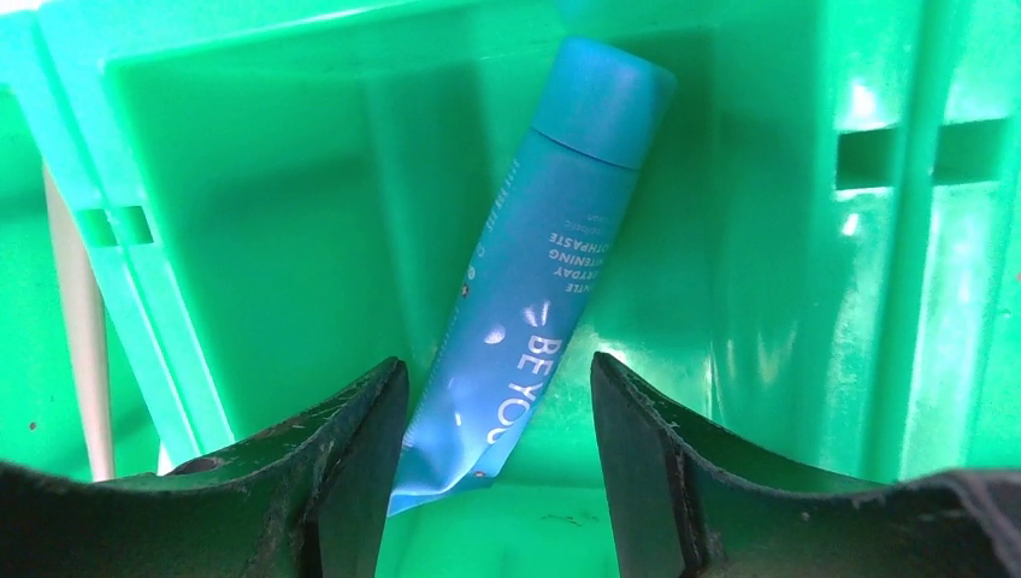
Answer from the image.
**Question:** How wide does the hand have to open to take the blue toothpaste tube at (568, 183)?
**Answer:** 30 mm

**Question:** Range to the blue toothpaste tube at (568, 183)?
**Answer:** 111 mm

